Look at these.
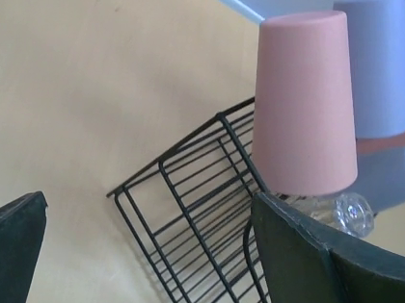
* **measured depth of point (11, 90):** 45 centimetres
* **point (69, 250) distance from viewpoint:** 43 centimetres
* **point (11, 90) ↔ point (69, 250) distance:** 21 centimetres
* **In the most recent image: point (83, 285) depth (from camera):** 42 centimetres
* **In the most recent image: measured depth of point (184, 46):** 65 centimetres
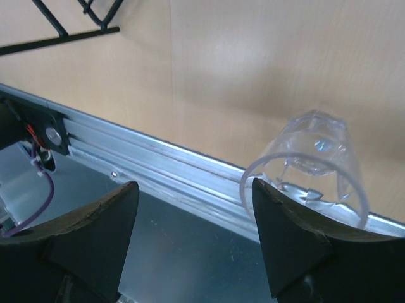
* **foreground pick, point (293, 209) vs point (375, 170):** Point (293, 209)
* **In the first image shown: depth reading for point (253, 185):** 62 centimetres
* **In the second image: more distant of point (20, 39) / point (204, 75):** Point (20, 39)
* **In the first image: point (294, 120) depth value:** 28 centimetres
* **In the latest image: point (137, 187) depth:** 15 centimetres
